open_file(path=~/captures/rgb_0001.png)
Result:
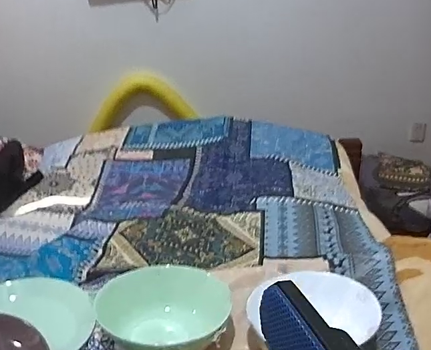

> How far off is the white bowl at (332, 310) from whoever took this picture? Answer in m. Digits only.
0.448
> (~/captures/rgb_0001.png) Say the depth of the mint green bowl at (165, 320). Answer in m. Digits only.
0.458
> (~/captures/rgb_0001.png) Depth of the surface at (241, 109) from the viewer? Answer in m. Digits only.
1.721
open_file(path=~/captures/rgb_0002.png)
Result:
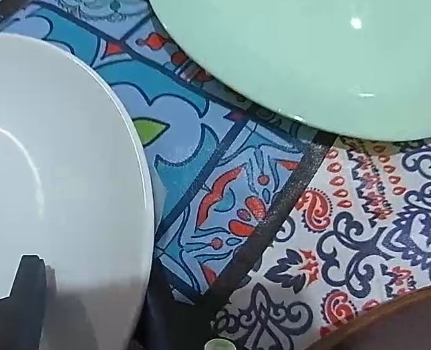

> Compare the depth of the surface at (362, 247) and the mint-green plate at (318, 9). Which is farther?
mint-green plate at (318, 9)
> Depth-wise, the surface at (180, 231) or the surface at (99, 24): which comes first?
surface at (180, 231)
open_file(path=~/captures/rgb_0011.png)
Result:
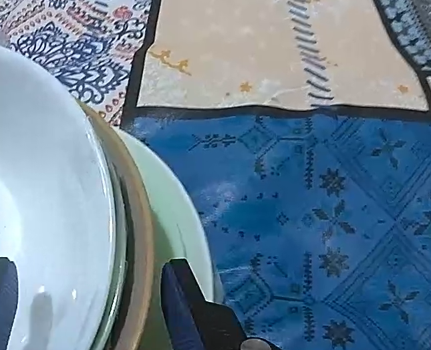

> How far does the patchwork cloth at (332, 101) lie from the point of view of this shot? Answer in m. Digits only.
0.216
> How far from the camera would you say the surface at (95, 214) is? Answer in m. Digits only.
0.105
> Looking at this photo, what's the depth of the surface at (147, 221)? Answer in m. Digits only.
0.109
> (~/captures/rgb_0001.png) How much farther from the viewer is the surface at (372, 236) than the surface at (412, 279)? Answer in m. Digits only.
0.174
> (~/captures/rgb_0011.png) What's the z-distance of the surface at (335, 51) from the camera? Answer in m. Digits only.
0.248
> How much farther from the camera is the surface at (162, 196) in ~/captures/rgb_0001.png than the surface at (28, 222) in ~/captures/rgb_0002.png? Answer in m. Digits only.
0.634
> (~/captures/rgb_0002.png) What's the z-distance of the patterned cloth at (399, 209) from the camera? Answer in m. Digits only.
0.141
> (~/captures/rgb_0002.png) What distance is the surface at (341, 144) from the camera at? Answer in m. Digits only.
0.156
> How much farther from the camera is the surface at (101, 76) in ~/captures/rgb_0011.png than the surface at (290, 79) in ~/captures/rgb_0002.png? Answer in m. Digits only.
0.067
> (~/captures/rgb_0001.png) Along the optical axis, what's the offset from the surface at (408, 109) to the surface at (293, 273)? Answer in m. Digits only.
-1.276
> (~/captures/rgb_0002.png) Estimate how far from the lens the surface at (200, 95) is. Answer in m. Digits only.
0.165
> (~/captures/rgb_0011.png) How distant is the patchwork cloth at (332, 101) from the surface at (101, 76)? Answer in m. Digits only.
0.132
